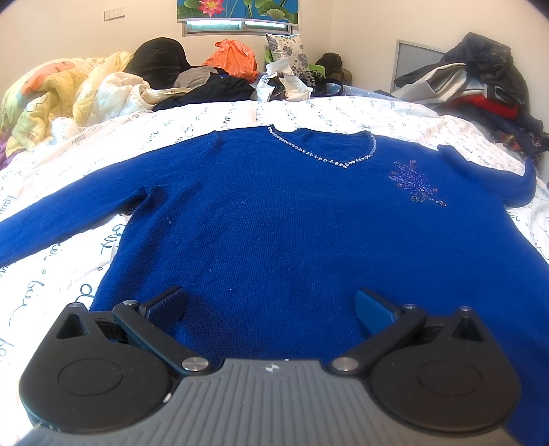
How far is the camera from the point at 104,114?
1.854 ft

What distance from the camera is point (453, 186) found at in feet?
0.855

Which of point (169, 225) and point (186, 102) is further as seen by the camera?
point (186, 102)

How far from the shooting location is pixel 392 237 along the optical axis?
0.185 m

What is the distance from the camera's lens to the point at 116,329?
0.080m

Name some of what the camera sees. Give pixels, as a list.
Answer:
- smooth white cotton bedsheet [51,164]

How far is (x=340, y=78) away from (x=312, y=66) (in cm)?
30.8

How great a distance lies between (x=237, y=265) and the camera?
162 millimetres

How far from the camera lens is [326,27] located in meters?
2.080

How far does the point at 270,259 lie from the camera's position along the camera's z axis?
0.166 meters

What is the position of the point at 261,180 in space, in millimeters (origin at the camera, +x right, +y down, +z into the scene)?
(-10, -49, 251)

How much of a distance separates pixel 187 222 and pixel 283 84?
0.693 meters

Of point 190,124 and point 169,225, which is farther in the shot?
point 190,124

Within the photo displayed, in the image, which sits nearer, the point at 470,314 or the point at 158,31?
the point at 470,314

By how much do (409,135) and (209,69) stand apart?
826mm

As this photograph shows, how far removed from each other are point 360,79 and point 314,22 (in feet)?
2.626

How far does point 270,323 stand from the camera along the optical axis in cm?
13.0

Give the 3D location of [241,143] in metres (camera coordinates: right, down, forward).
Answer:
(-0.040, -0.118, 0.332)
